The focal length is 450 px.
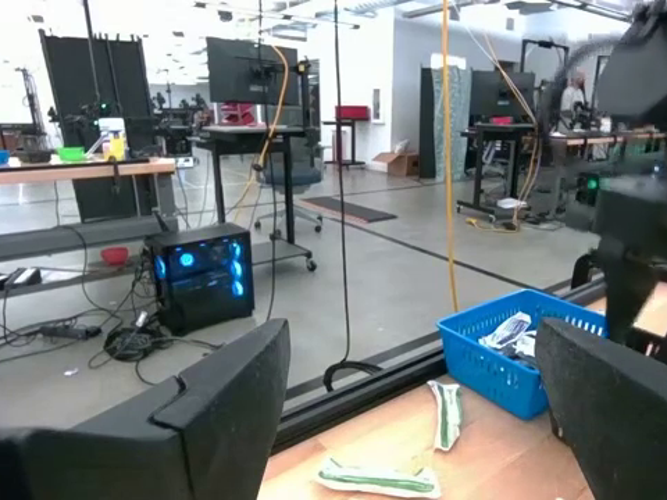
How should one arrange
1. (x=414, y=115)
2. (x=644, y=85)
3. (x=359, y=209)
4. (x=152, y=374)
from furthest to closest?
(x=414, y=115) > (x=359, y=209) > (x=152, y=374) > (x=644, y=85)

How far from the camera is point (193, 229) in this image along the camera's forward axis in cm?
233.6

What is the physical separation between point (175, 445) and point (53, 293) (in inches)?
120.72

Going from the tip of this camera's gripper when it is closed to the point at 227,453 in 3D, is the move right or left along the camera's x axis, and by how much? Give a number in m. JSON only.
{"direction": "left", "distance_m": 0.036}

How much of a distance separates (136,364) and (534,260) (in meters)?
2.461

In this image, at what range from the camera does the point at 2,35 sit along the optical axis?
12.161 ft

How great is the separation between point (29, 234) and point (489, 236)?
2965 millimetres

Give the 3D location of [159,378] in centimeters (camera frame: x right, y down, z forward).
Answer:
(-70.8, 52.6, 188.6)

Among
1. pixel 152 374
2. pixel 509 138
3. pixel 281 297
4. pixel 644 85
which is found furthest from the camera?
pixel 509 138

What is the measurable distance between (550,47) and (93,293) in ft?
15.051

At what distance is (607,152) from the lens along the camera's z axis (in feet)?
13.283

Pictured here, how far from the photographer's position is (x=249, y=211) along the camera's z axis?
12.405 feet

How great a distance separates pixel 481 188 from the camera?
4.514 meters

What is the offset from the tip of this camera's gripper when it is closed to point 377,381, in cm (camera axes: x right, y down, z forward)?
(2.0, 9.5, 28.2)

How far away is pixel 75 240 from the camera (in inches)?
82.95

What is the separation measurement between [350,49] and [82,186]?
12.908 ft

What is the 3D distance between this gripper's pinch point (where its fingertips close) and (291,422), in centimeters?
27.0

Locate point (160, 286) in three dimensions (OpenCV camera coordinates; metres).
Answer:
(-0.826, 0.178, 2.230)

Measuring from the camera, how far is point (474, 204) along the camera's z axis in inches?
157.79

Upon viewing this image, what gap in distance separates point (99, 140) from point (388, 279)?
5.667 feet

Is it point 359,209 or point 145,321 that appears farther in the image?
point 359,209

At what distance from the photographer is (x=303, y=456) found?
1.082 feet

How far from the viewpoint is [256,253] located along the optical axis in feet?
9.737

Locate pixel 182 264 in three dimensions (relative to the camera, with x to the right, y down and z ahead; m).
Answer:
(-0.708, 0.070, 2.189)

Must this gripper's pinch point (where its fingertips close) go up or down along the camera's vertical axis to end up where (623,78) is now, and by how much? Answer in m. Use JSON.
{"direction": "up", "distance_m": 0.120}

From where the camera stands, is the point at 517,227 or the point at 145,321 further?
the point at 517,227

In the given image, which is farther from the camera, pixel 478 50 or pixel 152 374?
pixel 478 50
